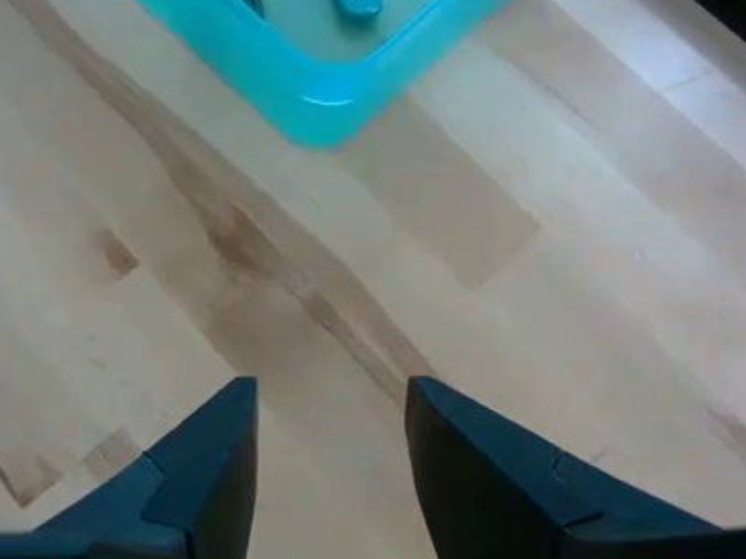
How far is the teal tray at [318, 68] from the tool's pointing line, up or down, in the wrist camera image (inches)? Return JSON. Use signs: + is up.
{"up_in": 2.3}
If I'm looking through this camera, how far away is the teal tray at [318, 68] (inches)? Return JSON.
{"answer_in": 7.6}
